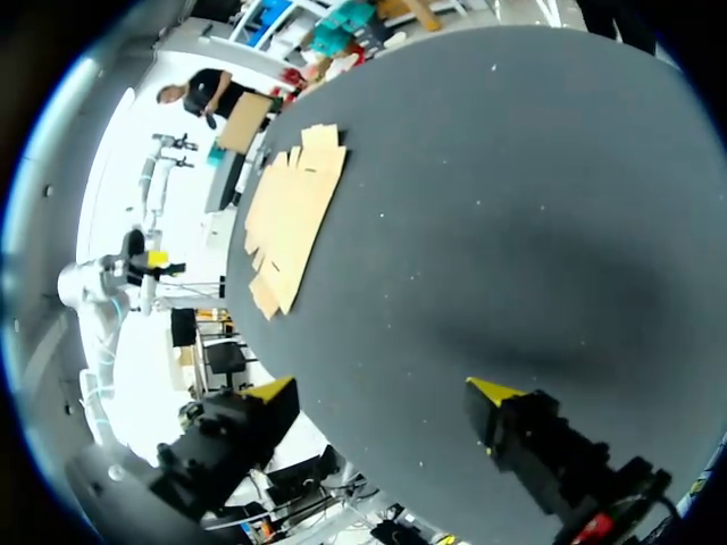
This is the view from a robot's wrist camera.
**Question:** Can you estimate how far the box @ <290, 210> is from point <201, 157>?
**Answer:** ~288.7 cm

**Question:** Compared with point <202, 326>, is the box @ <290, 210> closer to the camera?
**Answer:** yes

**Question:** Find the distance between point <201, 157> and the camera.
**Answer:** ~190.7 cm

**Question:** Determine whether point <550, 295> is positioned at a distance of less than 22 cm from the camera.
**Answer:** yes

